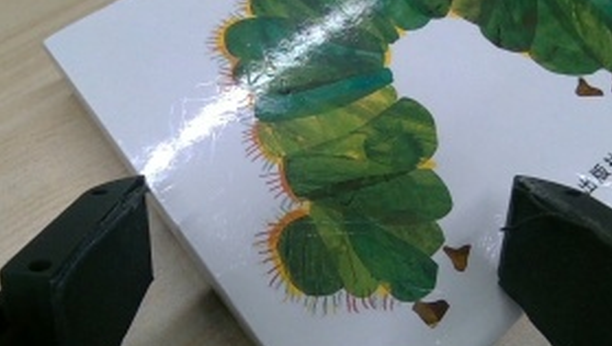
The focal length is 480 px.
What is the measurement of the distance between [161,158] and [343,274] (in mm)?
46

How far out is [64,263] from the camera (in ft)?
0.200

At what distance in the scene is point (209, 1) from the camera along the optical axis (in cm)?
12.9

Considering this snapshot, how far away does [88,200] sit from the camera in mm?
80

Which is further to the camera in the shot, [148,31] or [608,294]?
[148,31]

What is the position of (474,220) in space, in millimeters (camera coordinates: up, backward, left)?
(-10, -99, -35)

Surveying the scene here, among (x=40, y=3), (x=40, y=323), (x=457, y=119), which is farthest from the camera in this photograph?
(x=40, y=3)

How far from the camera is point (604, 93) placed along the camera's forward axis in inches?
4.77

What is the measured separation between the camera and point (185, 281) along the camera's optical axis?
11.6cm

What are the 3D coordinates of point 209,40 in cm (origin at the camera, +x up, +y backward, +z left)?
(3.4, -12.1, 2.5)

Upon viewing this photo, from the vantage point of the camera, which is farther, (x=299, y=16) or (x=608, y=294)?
(x=299, y=16)

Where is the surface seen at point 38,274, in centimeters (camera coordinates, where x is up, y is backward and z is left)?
(-1.3, -5.7, 3.3)

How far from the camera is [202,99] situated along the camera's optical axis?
109 mm

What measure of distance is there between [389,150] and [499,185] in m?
0.024

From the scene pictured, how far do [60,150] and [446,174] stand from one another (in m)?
0.105

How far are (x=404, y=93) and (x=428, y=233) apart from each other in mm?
35

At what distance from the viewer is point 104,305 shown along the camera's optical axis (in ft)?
0.235

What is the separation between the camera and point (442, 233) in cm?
9.7

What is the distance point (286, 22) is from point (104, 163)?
0.209ft

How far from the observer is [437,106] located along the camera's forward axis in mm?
112

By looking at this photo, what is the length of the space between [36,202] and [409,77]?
0.334 feet

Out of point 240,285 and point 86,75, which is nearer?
point 240,285

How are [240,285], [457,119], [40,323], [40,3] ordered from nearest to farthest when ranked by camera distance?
[40,323], [240,285], [457,119], [40,3]
